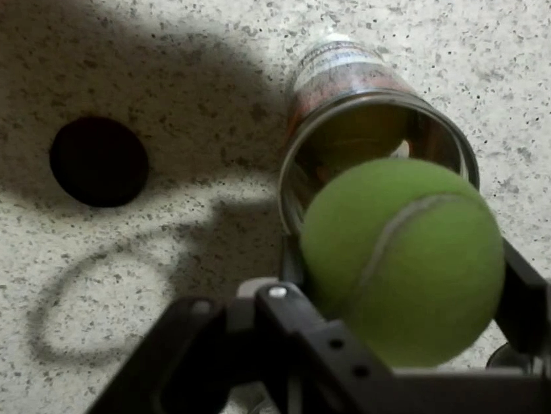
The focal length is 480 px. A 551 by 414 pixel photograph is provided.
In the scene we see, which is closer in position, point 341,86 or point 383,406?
point 383,406

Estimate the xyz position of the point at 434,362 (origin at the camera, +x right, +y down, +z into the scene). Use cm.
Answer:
(4.7, 4.5, 13.9)

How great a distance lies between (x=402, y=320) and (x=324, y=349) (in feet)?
0.150

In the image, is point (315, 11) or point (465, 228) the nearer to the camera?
point (465, 228)

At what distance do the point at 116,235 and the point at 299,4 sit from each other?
25.1cm

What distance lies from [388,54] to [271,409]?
1.232 feet

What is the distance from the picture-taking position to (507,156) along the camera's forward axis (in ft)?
1.326

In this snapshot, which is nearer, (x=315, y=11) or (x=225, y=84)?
(x=315, y=11)

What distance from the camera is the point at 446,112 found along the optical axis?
387 mm

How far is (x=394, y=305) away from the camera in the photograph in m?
0.131

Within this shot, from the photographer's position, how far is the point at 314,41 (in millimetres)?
367

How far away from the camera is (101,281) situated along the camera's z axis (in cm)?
46.3

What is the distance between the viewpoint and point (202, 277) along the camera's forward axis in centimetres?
46.0

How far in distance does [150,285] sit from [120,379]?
0.383m

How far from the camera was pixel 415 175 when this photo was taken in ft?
0.461

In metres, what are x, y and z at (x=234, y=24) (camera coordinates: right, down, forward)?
(-0.030, -0.137, 0.366)

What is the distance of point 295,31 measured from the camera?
366 mm

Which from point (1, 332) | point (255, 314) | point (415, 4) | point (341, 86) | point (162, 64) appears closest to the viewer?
point (255, 314)

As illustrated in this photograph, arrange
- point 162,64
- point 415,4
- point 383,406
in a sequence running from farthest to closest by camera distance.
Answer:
point 162,64, point 415,4, point 383,406

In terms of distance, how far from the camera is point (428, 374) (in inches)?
3.76

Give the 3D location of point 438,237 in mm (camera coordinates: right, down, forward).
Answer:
(45, 8, 131)

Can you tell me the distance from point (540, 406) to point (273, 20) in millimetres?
334

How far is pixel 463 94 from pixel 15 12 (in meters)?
0.346
